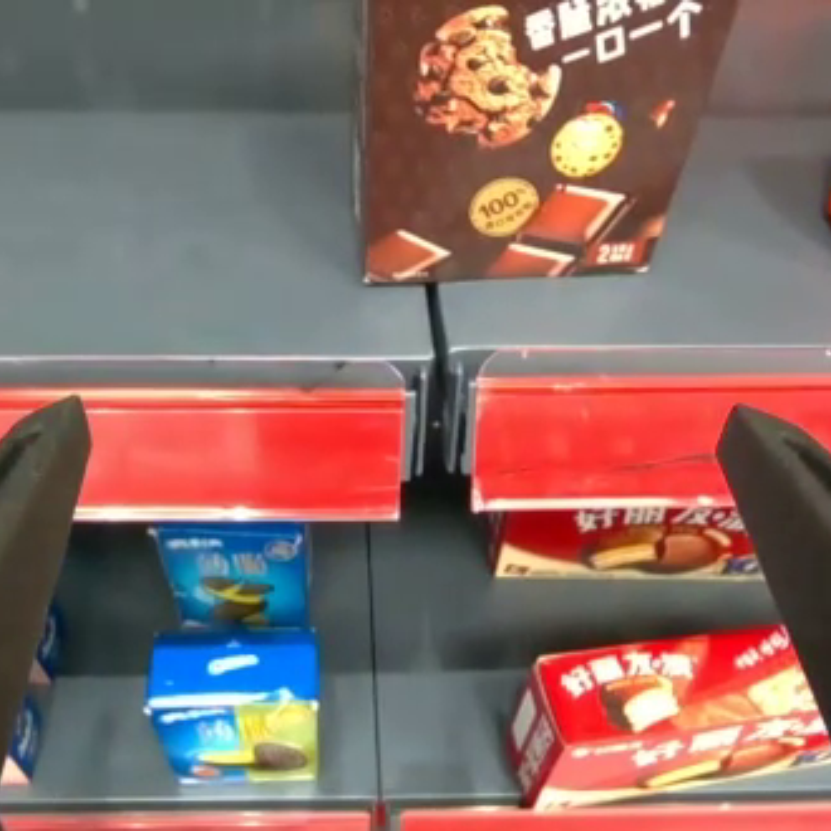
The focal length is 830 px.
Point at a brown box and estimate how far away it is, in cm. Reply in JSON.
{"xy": [532, 104], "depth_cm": 21.2}
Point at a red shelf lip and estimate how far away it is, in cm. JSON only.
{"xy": [258, 452], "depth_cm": 24.0}
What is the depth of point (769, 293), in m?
0.253
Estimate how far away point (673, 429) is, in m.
0.238
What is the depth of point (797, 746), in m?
0.527
